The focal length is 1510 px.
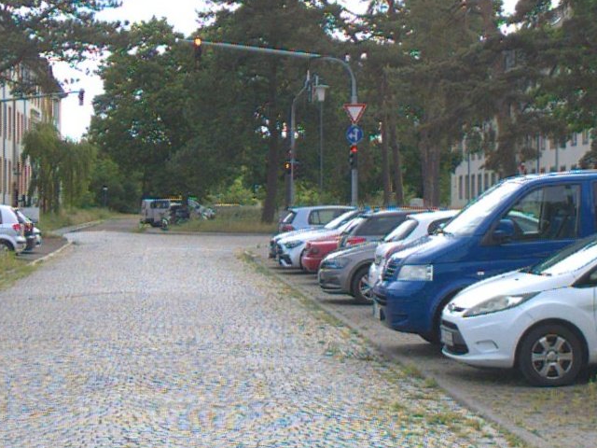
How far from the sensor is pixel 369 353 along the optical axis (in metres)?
17.5

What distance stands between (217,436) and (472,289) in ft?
18.1

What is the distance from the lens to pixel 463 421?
11.9 metres

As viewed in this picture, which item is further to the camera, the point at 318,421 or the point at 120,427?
the point at 318,421

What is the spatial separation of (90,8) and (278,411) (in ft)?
169

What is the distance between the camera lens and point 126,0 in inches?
2400

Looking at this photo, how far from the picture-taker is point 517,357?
556 inches

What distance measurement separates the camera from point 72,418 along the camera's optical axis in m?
11.0

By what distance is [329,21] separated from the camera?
78.4 meters

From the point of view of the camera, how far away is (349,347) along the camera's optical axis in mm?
17766

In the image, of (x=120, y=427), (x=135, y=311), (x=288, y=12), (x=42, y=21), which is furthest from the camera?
(x=288, y=12)

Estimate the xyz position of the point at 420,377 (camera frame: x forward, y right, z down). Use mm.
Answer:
(14943, 1183, 1433)

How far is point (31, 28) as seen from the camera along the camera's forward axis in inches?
2349

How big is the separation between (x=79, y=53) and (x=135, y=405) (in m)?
45.5

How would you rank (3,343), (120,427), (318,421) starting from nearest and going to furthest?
1. (120,427)
2. (318,421)
3. (3,343)

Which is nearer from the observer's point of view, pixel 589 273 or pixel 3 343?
pixel 589 273

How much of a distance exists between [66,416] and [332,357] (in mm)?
5849

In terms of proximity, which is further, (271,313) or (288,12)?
(288,12)

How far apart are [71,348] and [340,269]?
30.5 feet

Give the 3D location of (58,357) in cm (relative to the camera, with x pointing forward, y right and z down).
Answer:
(1532, -246, 130)

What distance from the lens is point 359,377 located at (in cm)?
1461

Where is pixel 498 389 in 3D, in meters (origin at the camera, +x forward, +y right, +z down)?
(13.82, 1.80, 1.42)

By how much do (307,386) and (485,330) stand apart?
185cm
